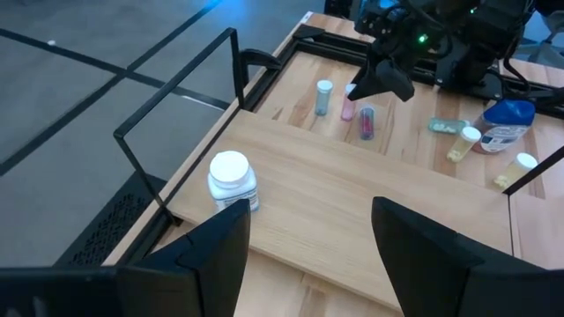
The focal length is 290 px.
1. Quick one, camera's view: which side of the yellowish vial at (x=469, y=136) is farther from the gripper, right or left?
Right
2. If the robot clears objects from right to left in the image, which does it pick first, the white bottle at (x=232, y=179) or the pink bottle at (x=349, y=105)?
The pink bottle
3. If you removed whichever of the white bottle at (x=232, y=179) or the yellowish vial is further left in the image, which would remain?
The yellowish vial
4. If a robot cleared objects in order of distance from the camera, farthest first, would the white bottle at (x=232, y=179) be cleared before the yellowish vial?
No
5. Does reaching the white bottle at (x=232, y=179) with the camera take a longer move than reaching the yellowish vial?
No
